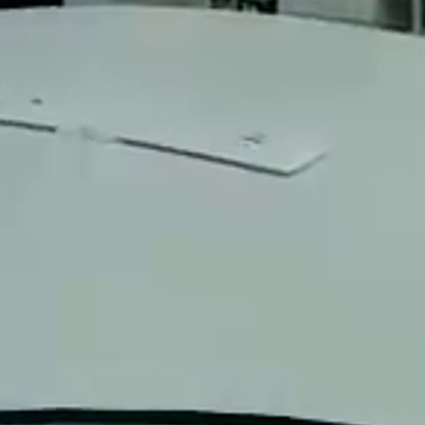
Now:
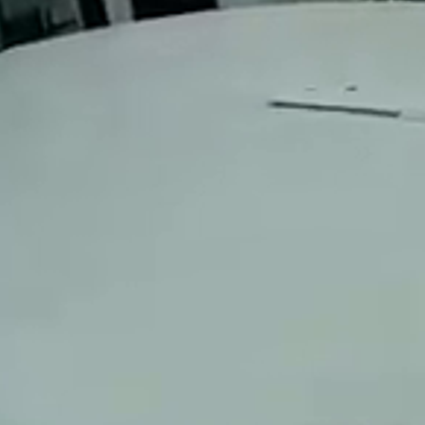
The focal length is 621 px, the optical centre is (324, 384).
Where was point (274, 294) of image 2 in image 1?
out of view
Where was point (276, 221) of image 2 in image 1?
out of view
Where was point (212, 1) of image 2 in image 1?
out of view
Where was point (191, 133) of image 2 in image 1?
out of view
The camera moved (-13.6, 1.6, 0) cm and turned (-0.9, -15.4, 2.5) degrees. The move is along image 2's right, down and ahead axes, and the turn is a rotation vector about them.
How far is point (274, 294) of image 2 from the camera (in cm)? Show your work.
Match in image 1: out of view, so can't triangulate
Depth ~ 24.9 cm
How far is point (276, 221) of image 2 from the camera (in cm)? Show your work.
Match in image 1: out of view, so can't triangulate
Depth ~ 29.9 cm
